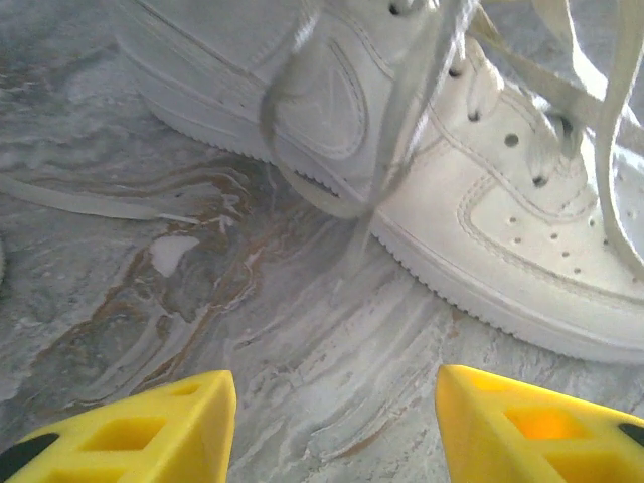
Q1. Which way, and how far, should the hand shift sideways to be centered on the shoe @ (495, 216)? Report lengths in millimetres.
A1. 50 millimetres to the right.

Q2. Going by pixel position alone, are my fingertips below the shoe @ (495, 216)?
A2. Yes.

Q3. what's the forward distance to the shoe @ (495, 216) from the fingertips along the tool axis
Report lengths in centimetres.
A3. Close to 4.4 centimetres.

